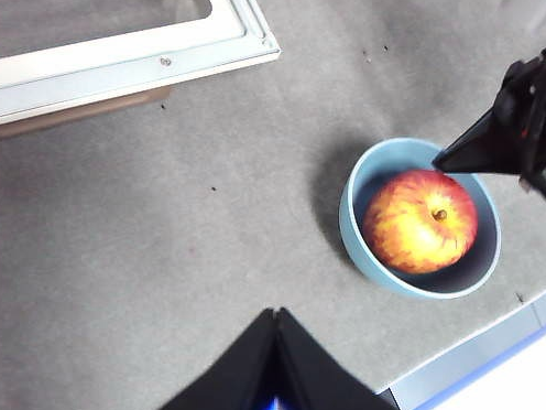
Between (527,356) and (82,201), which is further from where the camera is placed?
(527,356)

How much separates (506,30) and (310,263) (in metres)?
0.340

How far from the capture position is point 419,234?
332 mm

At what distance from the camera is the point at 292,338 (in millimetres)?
109

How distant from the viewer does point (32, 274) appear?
316 mm

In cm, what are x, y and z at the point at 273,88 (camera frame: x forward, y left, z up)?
(41.6, 0.0, 9.6)

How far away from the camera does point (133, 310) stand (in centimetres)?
32.7

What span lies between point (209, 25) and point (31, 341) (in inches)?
9.58

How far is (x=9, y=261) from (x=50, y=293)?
3.2 centimetres

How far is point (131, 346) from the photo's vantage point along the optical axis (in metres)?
0.320

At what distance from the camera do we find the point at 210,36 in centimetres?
36.3

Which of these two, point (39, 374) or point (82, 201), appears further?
point (82, 201)

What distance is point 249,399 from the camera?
8.6 cm

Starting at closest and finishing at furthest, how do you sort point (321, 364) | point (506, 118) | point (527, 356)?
point (321, 364), point (506, 118), point (527, 356)

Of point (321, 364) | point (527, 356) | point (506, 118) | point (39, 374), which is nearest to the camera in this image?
point (321, 364)

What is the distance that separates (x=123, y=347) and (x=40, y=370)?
0.049 meters

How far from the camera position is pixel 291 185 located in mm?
392

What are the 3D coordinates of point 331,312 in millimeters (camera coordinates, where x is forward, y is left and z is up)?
(368, -44, -80)

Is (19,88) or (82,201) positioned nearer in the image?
(19,88)

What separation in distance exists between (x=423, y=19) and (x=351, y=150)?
0.561 feet

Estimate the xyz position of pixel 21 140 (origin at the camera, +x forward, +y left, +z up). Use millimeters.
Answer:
(342, 170, 43)

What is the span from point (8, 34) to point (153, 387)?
10.50 inches

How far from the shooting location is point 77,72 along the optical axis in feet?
1.055
